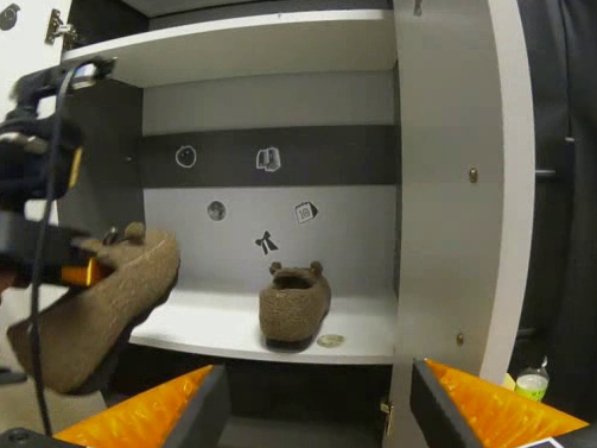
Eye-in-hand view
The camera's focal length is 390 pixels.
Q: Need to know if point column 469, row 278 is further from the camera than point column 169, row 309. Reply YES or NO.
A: NO
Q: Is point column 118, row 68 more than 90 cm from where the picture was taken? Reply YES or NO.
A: NO
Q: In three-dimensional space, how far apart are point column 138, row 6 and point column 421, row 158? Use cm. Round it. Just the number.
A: 63
